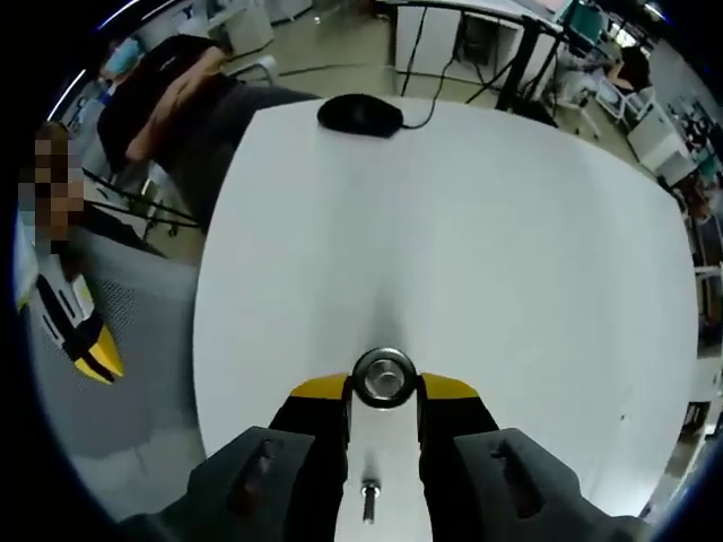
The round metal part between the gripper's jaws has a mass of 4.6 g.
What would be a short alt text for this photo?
Gripper holding a round metal part above a table
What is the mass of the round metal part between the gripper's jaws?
The round metal part has a mass of 4.6 g.
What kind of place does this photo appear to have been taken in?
It appears to be an indoor lab or office workspace with desks, chairs and people around.
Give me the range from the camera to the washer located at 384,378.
about 0.118 m
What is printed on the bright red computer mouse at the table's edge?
The computer mouse at the table's edge is black, not bright red, and no print can be made out on it.
